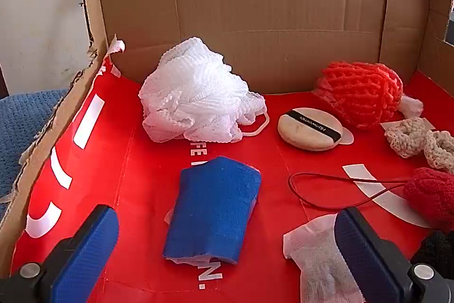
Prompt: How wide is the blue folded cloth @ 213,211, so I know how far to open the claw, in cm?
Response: roughly 4.4 cm

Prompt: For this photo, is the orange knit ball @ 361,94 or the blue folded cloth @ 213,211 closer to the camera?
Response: The blue folded cloth is in front.

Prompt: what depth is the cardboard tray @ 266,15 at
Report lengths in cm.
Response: Roughly 25.5 cm.

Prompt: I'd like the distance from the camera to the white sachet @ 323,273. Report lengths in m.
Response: Depth: 0.124 m.

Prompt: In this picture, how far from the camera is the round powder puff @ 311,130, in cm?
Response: It's about 22.7 cm away.

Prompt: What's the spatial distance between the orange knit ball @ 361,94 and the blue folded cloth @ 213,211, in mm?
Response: About 155 mm.

